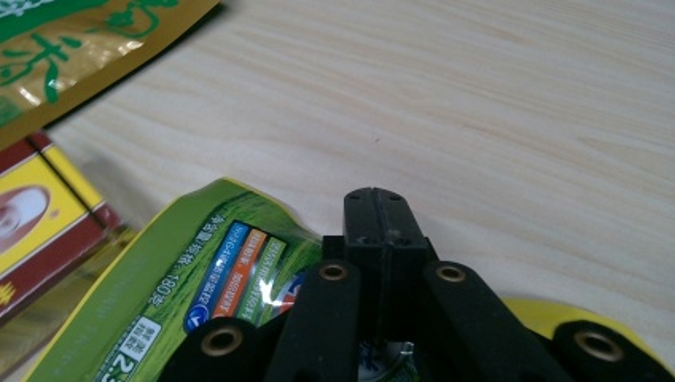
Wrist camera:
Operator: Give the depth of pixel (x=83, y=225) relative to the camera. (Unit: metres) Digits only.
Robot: 0.108
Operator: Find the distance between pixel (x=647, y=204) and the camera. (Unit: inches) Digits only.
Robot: 5.3
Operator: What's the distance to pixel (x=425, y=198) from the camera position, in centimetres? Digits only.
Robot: 13.9
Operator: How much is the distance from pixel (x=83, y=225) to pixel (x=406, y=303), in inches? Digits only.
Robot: 4.0
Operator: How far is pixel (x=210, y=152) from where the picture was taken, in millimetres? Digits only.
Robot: 152
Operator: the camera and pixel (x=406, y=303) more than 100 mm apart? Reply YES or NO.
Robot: NO.
